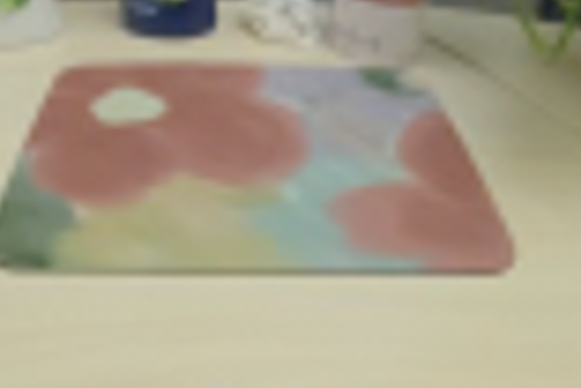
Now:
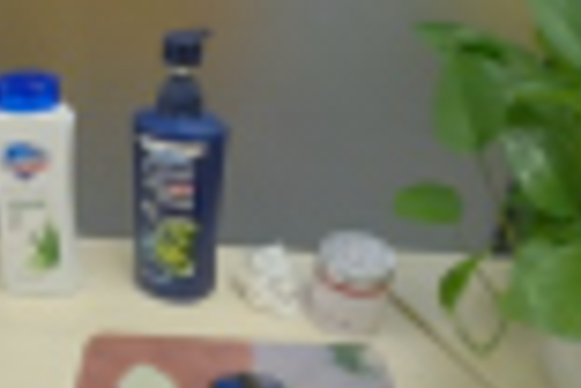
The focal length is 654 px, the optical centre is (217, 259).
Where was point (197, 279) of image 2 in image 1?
[193, 7]
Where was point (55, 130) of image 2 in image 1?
out of view
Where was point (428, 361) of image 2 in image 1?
[483, 92]
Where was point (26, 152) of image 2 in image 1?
out of view
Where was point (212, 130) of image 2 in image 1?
out of view
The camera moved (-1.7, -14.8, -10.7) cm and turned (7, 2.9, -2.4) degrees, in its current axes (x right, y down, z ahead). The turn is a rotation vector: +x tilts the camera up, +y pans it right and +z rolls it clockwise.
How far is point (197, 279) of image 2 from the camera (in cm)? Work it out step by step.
Match in image 1: (193, 7)
Lens distortion: too large to triangulate
Depth by eye ≈ 58.5 cm
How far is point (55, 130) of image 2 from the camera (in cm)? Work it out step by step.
Match in image 1: out of view, so can't triangulate
Depth by eye ≈ 50.4 cm
